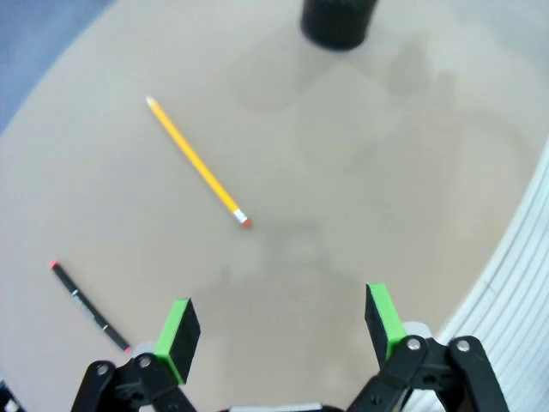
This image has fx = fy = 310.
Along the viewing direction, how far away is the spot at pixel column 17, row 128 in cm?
32.3 cm

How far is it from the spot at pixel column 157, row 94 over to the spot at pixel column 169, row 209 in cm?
13.4 cm

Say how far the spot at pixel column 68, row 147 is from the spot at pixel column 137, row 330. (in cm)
23.3 cm

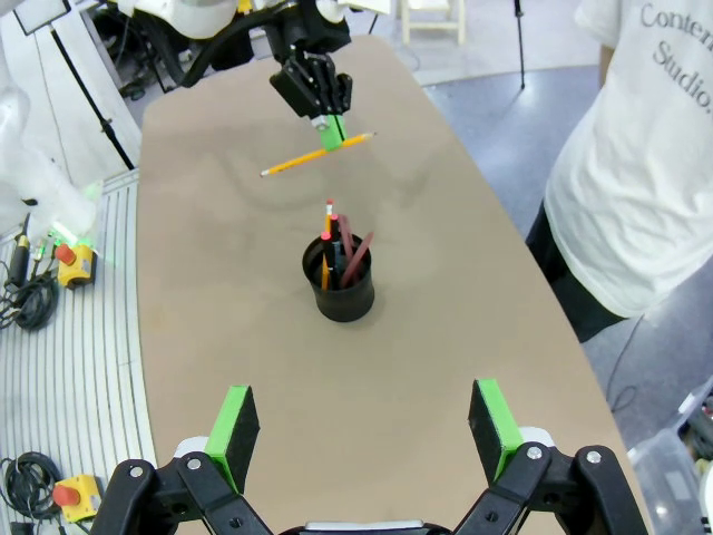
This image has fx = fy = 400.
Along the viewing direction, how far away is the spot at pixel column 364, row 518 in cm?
42.3 cm

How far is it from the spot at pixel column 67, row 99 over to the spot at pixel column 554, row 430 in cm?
189.6 cm

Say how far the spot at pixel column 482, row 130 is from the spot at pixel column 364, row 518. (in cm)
202.4 cm

